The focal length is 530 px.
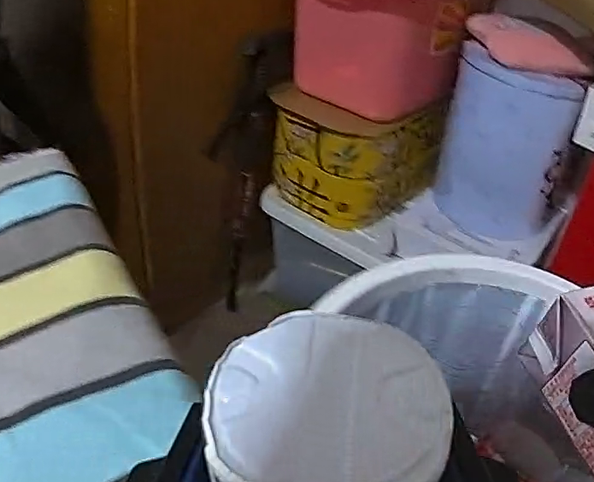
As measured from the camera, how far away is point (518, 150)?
2.096 feet

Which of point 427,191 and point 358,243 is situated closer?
point 358,243

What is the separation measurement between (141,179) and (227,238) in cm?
23.0

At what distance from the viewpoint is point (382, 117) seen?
69.7cm

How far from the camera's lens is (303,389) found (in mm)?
89

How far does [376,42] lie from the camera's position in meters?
0.624

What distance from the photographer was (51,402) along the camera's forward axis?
21.3 cm

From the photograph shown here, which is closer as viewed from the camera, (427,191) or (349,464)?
(349,464)

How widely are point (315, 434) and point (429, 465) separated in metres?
0.019

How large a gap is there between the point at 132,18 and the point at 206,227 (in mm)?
367

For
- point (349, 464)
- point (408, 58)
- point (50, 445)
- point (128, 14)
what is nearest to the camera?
point (349, 464)

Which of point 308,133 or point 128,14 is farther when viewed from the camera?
point 308,133

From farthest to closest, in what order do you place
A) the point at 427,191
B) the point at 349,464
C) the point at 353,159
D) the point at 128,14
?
the point at 427,191
the point at 353,159
the point at 128,14
the point at 349,464

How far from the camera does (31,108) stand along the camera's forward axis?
1.749 ft

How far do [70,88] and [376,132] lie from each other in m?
0.425

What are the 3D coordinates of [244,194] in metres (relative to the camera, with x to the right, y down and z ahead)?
(-0.085, -0.075, 0.837)

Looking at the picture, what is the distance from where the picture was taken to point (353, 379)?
91mm

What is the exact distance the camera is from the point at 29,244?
0.300 m

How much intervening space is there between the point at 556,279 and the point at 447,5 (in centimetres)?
46.1

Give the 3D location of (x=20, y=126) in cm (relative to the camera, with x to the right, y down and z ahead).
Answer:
(-32.9, -14.0, 55.4)

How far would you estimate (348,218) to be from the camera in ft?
2.535

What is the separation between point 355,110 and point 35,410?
59.4 cm

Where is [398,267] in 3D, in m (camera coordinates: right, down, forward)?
(0.059, 0.015, 0.301)
